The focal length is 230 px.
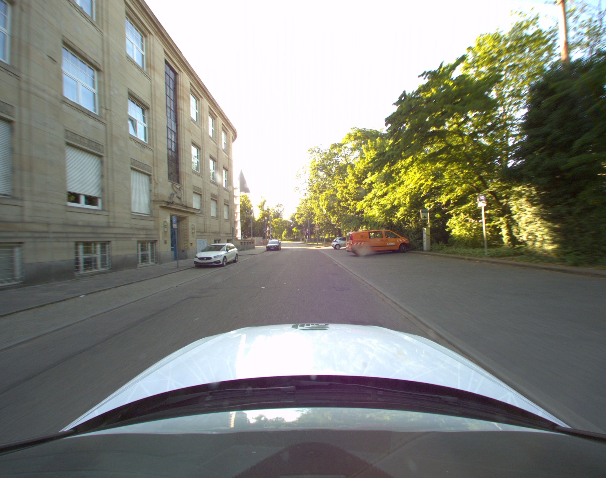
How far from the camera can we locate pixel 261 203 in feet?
252

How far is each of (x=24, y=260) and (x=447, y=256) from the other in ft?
60.7

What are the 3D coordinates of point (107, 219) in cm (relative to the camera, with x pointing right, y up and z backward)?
(-997, 89, -1130)

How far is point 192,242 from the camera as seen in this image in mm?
18568

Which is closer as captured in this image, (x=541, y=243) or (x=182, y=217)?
(x=541, y=243)

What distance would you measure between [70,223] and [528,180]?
59.4 feet

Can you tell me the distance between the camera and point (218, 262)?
13.6m

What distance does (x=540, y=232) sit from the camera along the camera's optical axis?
876 cm

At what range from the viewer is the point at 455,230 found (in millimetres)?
14374

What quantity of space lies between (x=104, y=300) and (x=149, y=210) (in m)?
9.60

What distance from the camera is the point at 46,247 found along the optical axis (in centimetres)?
846

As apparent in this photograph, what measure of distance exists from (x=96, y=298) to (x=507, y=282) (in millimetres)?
11882

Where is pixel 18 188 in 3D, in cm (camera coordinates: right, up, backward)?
(-1011, 169, -793)

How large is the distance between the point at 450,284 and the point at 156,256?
15915 mm

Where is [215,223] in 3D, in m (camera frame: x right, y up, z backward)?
(-9.61, 1.46, -23.86)

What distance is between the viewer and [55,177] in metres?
8.95

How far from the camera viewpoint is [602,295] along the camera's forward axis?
15.1ft

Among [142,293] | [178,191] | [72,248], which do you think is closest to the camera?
[142,293]

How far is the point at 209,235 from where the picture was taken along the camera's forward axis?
2186cm

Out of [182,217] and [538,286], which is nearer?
[538,286]

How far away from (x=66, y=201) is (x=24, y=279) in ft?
10.9

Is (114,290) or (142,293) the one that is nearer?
(142,293)

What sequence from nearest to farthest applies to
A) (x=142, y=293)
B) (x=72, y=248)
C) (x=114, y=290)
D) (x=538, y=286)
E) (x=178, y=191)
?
(x=538, y=286) → (x=142, y=293) → (x=114, y=290) → (x=72, y=248) → (x=178, y=191)
